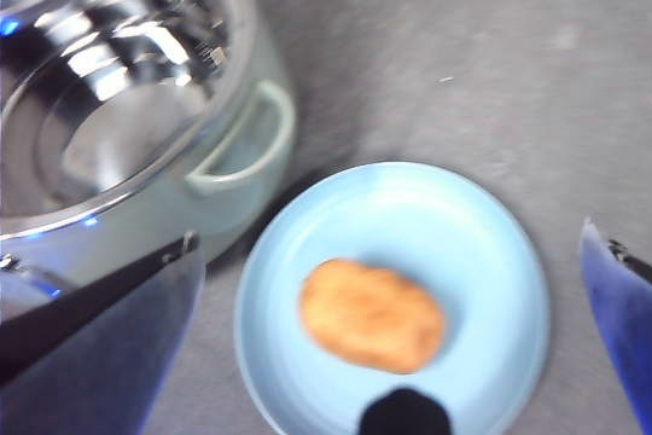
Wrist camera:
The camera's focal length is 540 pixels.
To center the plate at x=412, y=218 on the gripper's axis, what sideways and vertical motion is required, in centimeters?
Right: 1.3 centimeters, down: 12.3 centimeters.
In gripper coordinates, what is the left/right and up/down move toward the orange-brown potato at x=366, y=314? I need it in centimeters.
Left: 1.7 centimeters, down: 13.5 centimeters.
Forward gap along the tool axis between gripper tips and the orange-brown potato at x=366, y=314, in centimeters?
14.4 centimeters.
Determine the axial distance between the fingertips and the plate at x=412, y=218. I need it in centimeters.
23.7 centimeters.
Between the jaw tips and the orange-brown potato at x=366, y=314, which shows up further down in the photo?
The orange-brown potato at x=366, y=314.
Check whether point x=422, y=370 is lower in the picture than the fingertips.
Yes.
